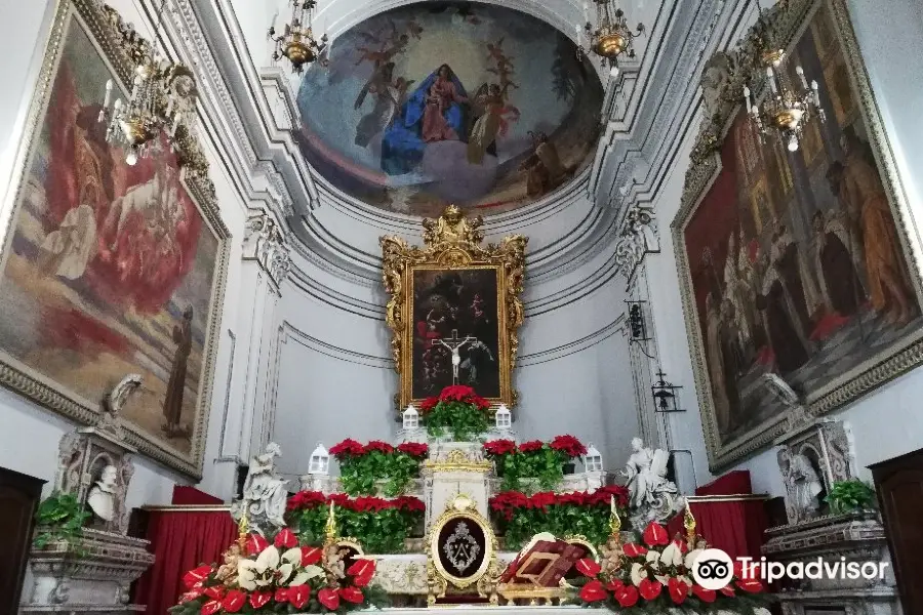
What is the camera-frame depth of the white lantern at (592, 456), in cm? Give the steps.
Edges: (590, 443), (593, 472)
Real span parallel to the image plane ~ 35.3 cm
Span in pixels = sqrt((593 - 590)**2 + (472 - 443)**2) = 29 px
Focal length ~ 700 px
Depth = focal length * real span / span in pixels = 700 * 35.3 / 29 = 852.1 cm
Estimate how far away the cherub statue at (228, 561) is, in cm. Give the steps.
Edges: (237, 543), (222, 583)
Real span parallel to the image plane ~ 22.0 cm
Span in pixels = sqrt((237 - 222)**2 + (583 - 543)**2) = 43 px
Depth = focal length * real span / span in pixels = 700 * 22.0 / 43 = 358.1 cm
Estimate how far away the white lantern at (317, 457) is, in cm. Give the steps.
Edges: (319, 443), (319, 475)
Real span parallel to the image plane ~ 39.1 cm
Span in pixels = 475 - 443 = 32 px
Depth = focal length * real span / span in pixels = 700 * 39.1 / 32 = 855.3 cm
